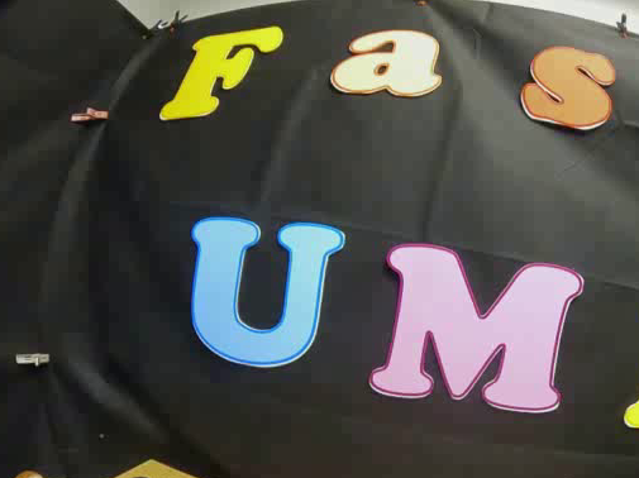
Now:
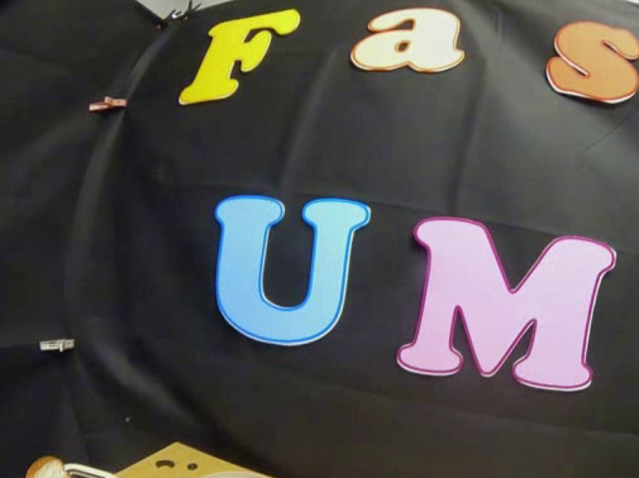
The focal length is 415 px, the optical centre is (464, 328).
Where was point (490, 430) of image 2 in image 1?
[460, 450]
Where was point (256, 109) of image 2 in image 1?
[236, 127]
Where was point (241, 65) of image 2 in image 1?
[222, 82]
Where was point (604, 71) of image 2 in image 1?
[577, 97]
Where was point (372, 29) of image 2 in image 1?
[353, 51]
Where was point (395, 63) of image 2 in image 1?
[373, 87]
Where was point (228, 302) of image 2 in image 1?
[203, 323]
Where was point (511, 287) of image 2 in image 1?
[481, 313]
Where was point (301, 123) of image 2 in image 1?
[279, 145]
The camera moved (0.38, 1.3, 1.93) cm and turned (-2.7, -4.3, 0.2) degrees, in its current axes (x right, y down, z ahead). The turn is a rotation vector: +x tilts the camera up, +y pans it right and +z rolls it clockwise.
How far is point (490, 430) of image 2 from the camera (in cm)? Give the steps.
Same point in image 1: (460, 450)
Lens distortion: too large to triangulate
Depth ≈ 74.9 cm
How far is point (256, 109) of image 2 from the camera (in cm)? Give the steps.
Same point in image 1: (236, 127)
Lens distortion: too large to triangulate
Depth ≈ 67.9 cm
